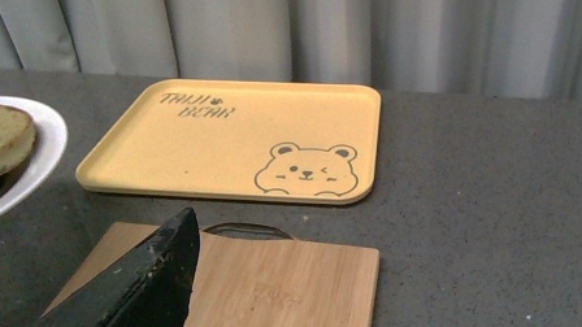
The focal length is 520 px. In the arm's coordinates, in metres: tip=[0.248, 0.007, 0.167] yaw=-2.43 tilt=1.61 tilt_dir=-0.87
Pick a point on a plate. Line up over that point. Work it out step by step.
Plate: at (52, 133)
Where the gripper would land: below the image
Gap right in the image: about -0.234 m
Gap up in the image: about 0.246 m
Image right, in the arm's axes = (cos(yaw), sin(yaw)) = (cos(-2.43), sin(-2.43)) = (-0.757, -0.653)
Image up, in the arm's axes = (-sin(yaw), cos(yaw)) = (0.653, -0.757)
Move = gap right * image right + gap up * image up = -0.234 * (-0.757, -0.653) + 0.246 * (0.653, -0.757) = (0.338, -0.033) m
New position = tip + move = (0.248, 0.007) + (0.338, -0.033) = (0.586, -0.026) m
Distance to move = sqrt(0.338^2 + (-0.033)^2) = 0.340 m
Lined up already (within 0.02 m)? 0.340 >= 0.02, so no
